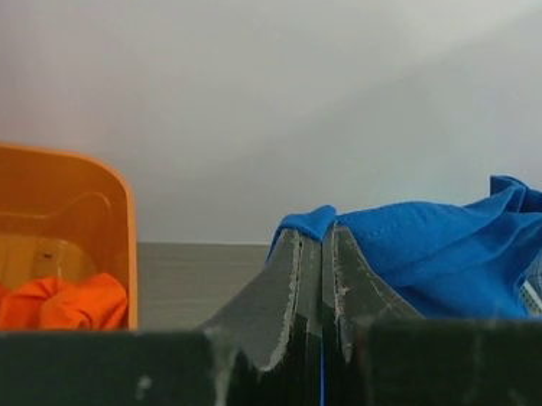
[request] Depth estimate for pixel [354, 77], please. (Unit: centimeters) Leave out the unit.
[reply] 75.7
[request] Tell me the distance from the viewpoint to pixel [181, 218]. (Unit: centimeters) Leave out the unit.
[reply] 88.0
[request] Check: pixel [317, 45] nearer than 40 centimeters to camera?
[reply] No
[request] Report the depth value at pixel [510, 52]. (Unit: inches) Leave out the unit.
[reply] 30.7
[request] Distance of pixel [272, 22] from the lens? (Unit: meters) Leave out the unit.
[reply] 0.675
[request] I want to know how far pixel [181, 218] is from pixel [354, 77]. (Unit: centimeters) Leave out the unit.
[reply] 33.7
